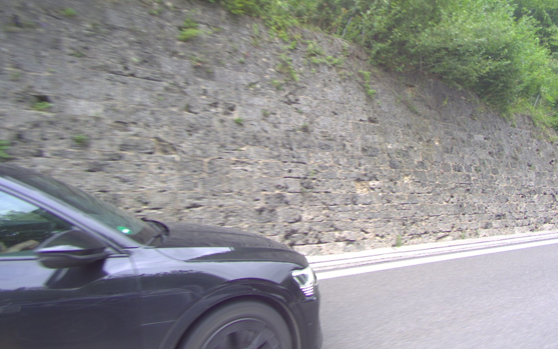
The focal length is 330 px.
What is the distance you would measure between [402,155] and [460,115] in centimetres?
331

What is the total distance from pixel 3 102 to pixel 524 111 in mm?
15450

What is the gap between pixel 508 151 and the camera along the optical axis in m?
11.2

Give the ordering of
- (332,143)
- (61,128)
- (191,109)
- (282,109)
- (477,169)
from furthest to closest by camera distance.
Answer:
(477,169)
(332,143)
(282,109)
(191,109)
(61,128)

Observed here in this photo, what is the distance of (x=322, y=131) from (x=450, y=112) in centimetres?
505

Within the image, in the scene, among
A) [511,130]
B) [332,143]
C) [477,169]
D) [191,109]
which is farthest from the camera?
[511,130]

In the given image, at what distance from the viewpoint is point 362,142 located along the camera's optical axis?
7857 mm

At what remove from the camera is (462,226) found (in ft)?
29.3

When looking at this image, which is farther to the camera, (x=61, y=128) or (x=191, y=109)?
(x=191, y=109)

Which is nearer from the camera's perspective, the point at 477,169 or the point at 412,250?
the point at 412,250

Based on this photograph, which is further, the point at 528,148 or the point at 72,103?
the point at 528,148

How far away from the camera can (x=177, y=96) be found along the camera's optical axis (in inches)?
235

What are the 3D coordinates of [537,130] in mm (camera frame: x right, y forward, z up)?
(10327, 12672, 1699)

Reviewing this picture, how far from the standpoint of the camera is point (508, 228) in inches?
396

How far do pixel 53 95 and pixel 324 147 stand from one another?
4.91m

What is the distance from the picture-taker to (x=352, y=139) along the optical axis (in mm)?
7697

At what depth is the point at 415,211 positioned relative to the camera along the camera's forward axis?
26.8ft

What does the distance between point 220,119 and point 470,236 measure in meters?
7.47

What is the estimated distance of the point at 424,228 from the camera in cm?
815

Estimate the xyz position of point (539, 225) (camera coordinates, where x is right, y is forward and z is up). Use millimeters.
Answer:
(9125, 10988, -1708)

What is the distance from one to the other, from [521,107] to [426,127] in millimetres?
6353

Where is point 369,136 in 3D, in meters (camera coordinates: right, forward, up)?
(2.25, 8.05, 0.90)

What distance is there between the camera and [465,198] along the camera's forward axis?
30.6 feet
